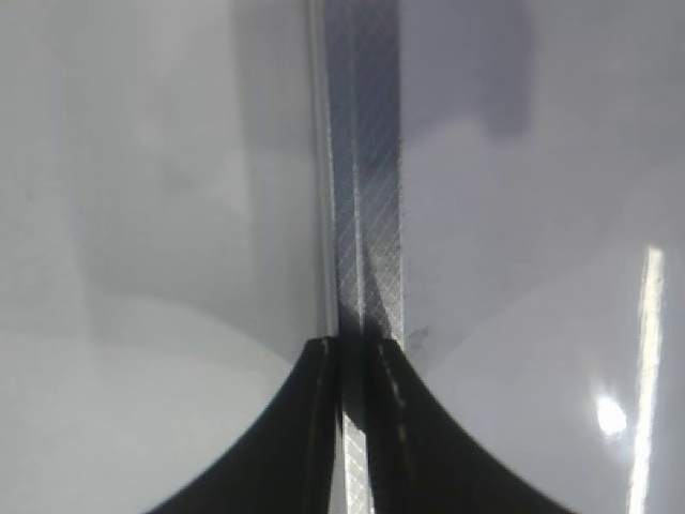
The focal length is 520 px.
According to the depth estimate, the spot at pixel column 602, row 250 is 145 millimeters from the camera.
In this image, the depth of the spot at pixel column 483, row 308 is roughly 141 millimeters.
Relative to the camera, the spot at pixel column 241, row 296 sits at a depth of 129 millimeters.
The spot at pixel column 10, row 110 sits 108 millimeters from the camera.
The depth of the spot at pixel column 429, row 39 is 119 millimeters.
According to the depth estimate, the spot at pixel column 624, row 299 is 150 millimeters from the camera.
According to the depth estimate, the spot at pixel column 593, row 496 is 161 millimeters from the camera.
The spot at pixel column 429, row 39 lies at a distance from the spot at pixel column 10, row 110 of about 90 millimeters.
